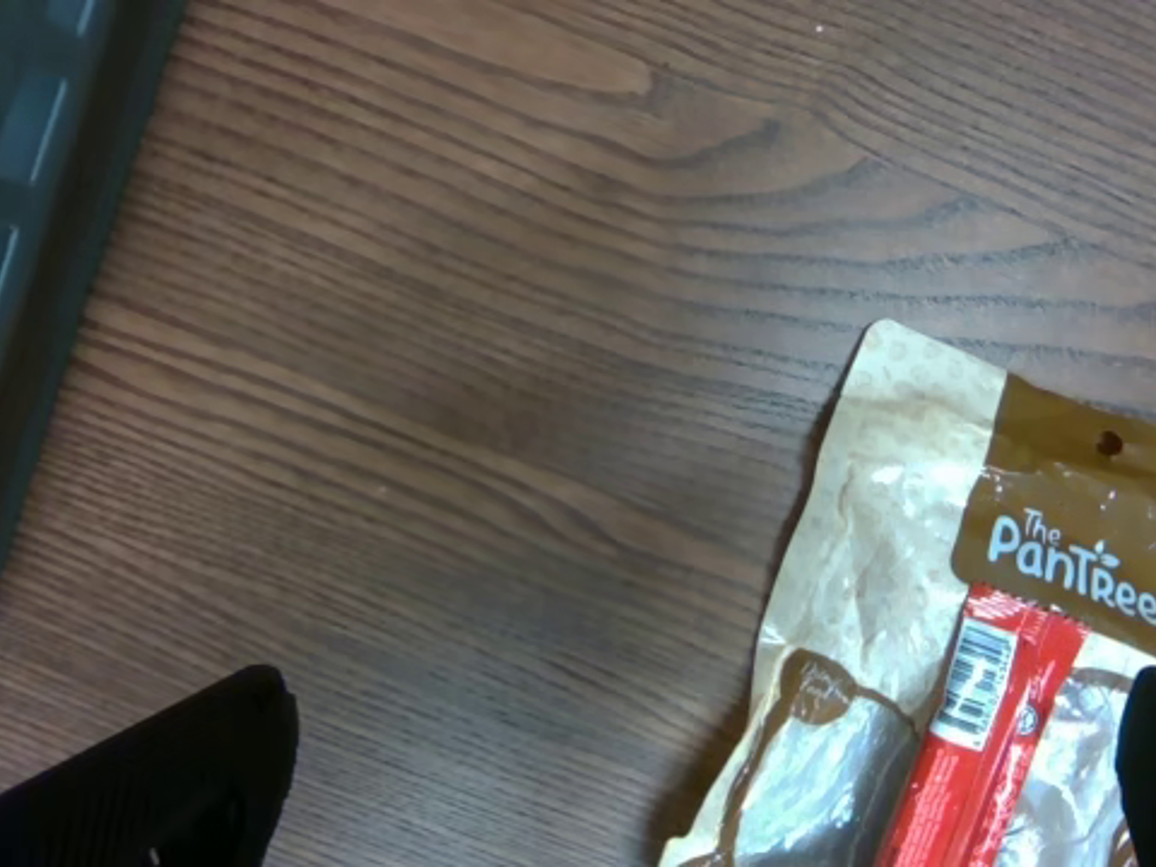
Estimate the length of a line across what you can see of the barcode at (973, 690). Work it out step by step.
Physical span ≈ 3.2 cm
Opposite edges: (958, 742), (992, 627)
Span in pixels = √((992 − 958)² + (742 − 627)²) = 120 px
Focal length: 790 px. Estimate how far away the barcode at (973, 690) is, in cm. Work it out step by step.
Depth = focal length × physical span / span in pixels = 790 × 3.2 / 120 = 21.1 cm
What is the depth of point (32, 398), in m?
0.216
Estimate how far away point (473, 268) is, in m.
0.231
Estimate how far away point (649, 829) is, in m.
0.245
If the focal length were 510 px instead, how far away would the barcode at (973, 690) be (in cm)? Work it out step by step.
Depth = focal length × physical span / span in pixels = 510 × 3.2 / 120 = 13.6 cm
